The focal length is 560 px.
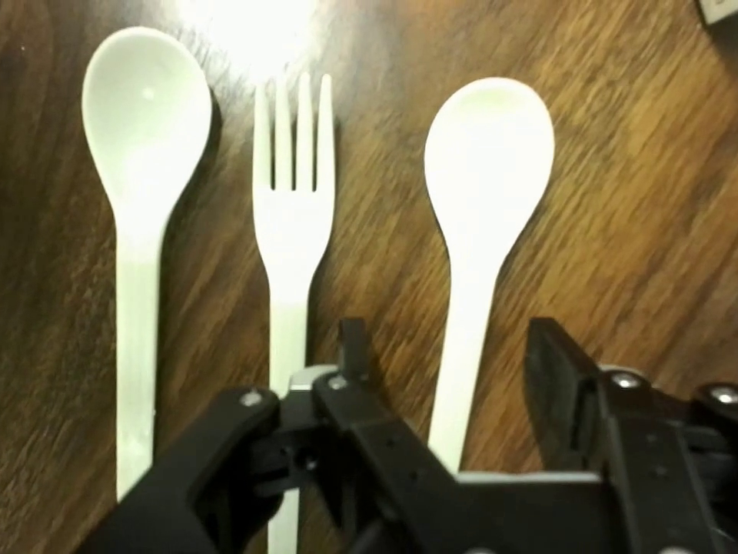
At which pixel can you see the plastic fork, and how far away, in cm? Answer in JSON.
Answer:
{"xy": [289, 300], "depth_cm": 16.8}

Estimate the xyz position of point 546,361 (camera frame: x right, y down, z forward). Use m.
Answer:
(0.048, 0.023, 0.153)

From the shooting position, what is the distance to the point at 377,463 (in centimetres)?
9.0

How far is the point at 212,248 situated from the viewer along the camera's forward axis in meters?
0.174

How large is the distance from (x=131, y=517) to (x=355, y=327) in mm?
83

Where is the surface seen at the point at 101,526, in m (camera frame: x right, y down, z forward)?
(-0.039, 0.037, 0.081)

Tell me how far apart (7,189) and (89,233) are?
1.09 inches

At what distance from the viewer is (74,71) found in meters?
0.167

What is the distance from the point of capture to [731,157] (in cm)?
18.2

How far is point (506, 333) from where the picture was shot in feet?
0.598

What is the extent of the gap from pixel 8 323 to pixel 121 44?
0.092m

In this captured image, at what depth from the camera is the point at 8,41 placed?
0.165 meters

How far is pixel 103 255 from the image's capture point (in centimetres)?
17.2

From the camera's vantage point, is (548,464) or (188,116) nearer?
(188,116)

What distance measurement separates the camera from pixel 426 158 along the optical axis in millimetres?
173

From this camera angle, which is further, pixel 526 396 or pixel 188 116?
pixel 526 396

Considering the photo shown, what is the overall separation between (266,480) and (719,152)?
6.60 inches
